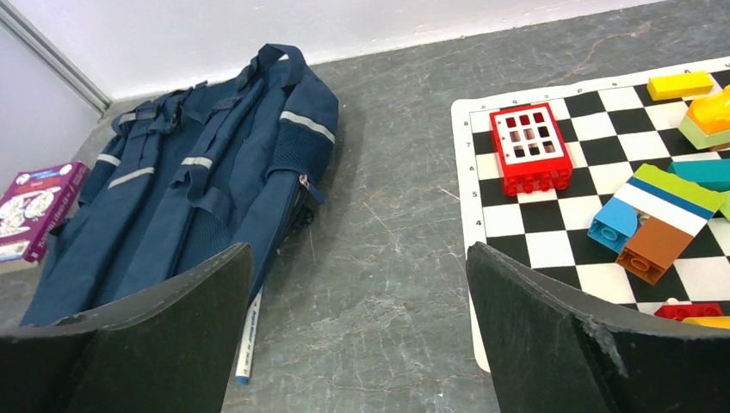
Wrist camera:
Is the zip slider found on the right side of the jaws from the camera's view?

no

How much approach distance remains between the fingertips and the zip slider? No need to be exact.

186 mm forward.

